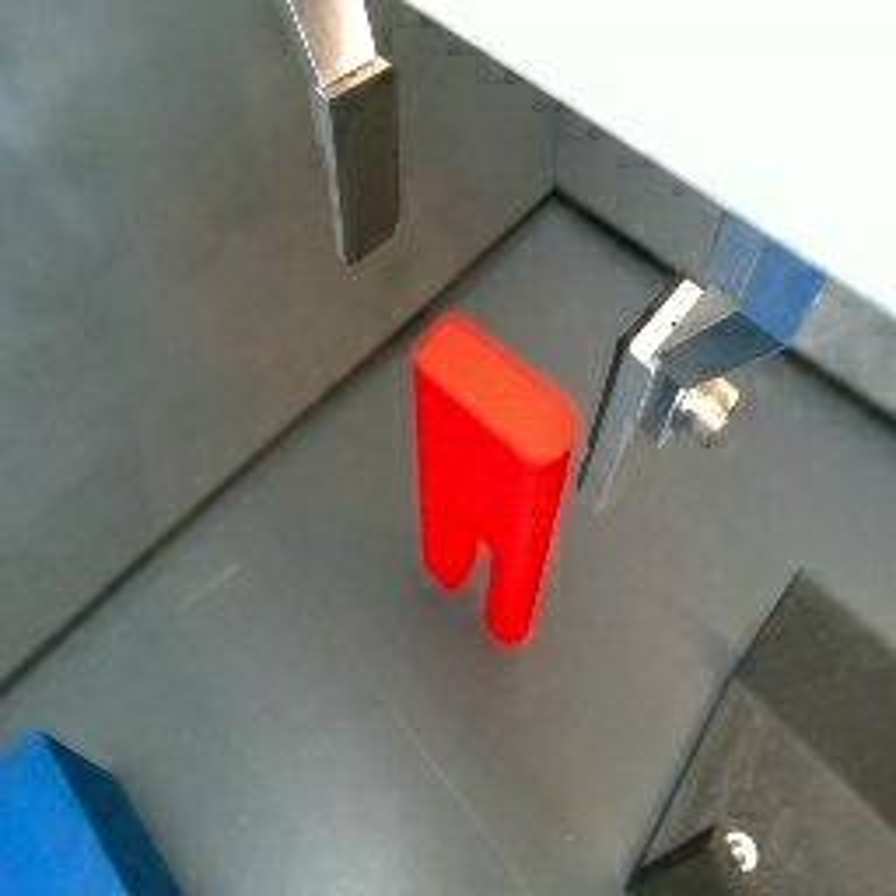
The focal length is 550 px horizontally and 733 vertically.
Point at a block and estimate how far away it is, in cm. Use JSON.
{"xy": [495, 439], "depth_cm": 16.0}
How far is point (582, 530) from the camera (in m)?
0.258
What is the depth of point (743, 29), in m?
0.064
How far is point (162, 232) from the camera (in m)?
0.243
